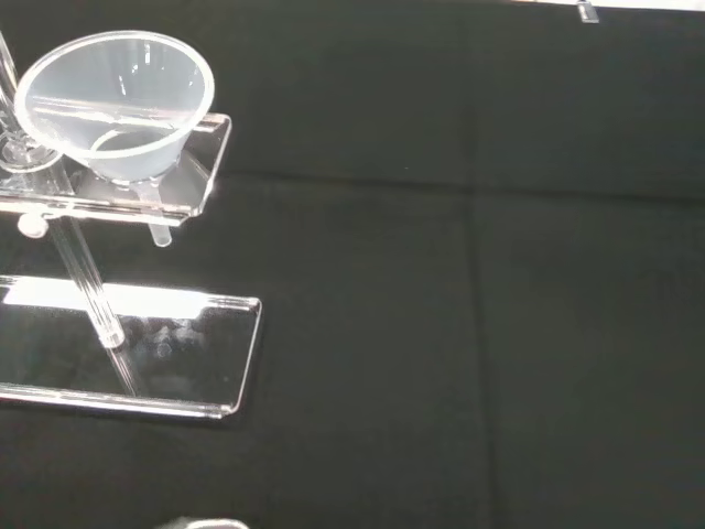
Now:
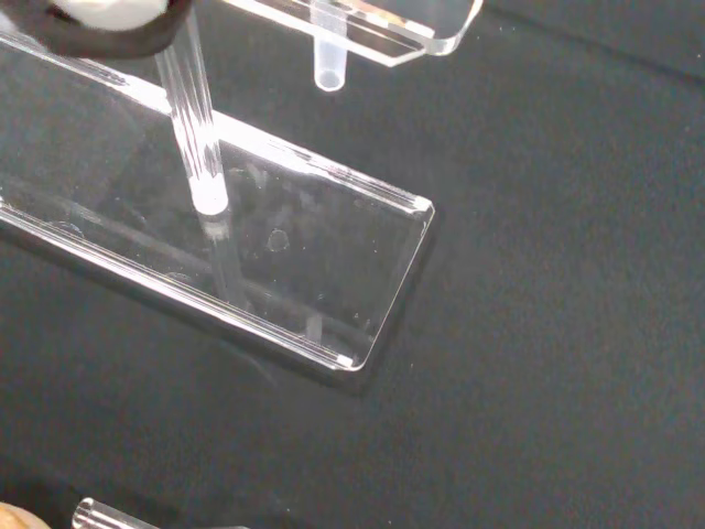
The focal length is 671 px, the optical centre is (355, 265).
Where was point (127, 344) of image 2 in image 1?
[79, 443]
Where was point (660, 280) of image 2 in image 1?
[408, 304]
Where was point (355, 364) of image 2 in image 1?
[232, 408]
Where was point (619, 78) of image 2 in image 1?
[359, 192]
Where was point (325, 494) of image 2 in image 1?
[232, 490]
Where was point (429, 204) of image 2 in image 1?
[257, 300]
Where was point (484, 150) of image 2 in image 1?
[284, 258]
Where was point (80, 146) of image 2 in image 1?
[14, 331]
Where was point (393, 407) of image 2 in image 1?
[263, 426]
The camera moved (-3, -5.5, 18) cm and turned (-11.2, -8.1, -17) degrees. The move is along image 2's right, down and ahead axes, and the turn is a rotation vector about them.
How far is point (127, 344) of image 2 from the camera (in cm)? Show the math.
Match in image 1: (79, 443)
Lens distortion: small
Without the rotation = (79, 443) rotated by (11.2, 8.1, 17) degrees = (170, 236)
Shift in y = 236 − 344 = -108 px
Pixels from centre = 236 − 265 = -29 px
Depth = (focal length × move down − pixels from centre × move ahead) ÷ shift = (671 × (-5.5) − (-29) × 18) ÷ (-108) = (-3690.5 − (-522)) ÷ (-108) = -3168.5 ÷ (-108) = 29.3 cm
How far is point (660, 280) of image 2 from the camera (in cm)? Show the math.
Match in image 1: (408, 304)
Lens distortion: small
Without the rotation = (408, 304) rotated by (11.2, 8.1, 17) degrees = (510, 202)
Shift in x = 510 − 660 = -150 px
Pixels from centre = 510 − 355 = 155 px
Depth = (focal length × move right − pixels from centre × move ahead) ÷ shift = (671 × (-3) − 155 × 18) ÷ (-150) = (-2013 − 2790) ÷ (-150) = -4803 ÷ (-150) = 32.0 cm
